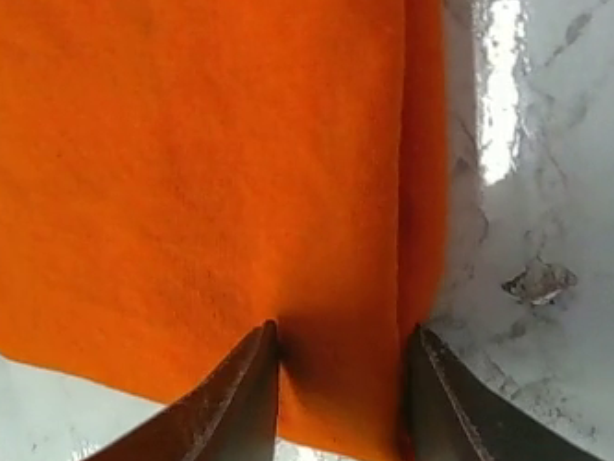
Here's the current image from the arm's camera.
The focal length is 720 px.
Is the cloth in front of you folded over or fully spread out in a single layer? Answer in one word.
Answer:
Folded
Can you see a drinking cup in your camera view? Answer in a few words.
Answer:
No, there isn't one.
ok so the spot at pixel (19, 82) and the spot at pixel (509, 163), which one is further away from the camera in this shot
Answer:
The spot at pixel (19, 82).
Which has more distance from the camera: the spot at pixel (15, 310) or the spot at pixel (349, 325)?
Answer:
The spot at pixel (15, 310).
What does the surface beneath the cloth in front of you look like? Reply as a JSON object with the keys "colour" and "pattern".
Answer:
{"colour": "light grey", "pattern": "marbled"}
Which object, the spot at pixel (209, 120) or the spot at pixel (441, 148), has more distance to the camera?
Answer:
The spot at pixel (209, 120).
Between the spot at pixel (347, 235) and the orange t-shirt at (135, 80), which is nearer the lens?
Answer:
The spot at pixel (347, 235).
